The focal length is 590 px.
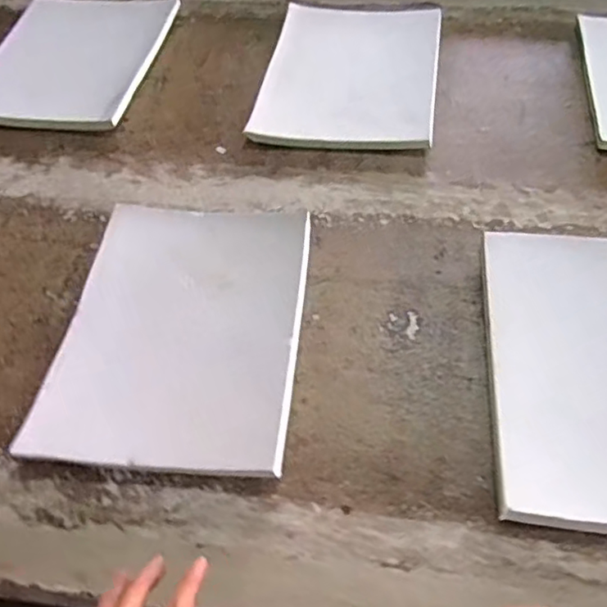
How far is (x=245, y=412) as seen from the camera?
478mm

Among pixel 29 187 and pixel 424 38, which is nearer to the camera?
pixel 29 187

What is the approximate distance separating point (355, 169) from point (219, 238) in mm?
177

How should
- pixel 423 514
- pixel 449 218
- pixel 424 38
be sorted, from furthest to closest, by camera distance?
pixel 424 38, pixel 449 218, pixel 423 514

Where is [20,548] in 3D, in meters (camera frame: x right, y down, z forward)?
(-0.206, 0.179, 0.440)

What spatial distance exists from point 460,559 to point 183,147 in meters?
0.520

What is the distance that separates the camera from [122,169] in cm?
68.0

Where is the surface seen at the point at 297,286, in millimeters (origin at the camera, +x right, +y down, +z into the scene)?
(-5, -16, 553)

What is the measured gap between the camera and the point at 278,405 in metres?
0.479

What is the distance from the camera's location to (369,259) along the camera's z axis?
1.915 ft

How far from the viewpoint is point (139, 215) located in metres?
0.607

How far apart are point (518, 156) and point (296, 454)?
1.358 feet

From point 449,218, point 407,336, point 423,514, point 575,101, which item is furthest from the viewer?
point 575,101

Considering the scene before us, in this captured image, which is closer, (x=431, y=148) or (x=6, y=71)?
(x=431, y=148)

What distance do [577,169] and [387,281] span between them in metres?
0.256

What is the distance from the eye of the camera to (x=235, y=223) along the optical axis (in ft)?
2.015

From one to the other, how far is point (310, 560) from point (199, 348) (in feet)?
0.637

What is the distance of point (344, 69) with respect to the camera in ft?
2.409

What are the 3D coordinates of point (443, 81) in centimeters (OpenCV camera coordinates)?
(17.5, -27.7, 73.5)

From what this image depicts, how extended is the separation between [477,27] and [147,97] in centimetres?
47.1

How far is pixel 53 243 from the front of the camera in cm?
61.5

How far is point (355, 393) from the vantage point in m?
0.502

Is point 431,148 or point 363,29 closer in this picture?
point 431,148
